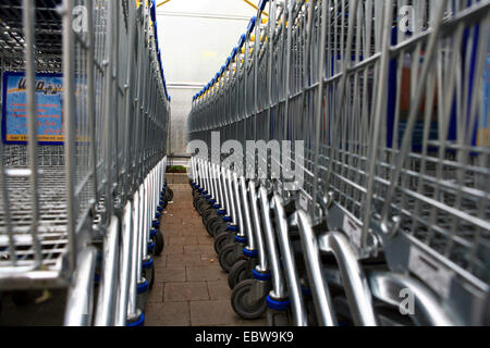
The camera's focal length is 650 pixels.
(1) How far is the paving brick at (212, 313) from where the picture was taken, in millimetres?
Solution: 2032 millimetres
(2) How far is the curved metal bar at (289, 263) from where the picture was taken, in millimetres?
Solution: 1808 millimetres
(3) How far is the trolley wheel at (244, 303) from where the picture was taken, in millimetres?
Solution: 1991 millimetres
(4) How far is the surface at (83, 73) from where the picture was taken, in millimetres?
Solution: 1367 millimetres
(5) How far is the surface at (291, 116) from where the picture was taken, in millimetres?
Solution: 1945 millimetres
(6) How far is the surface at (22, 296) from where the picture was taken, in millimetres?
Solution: 2037 millimetres
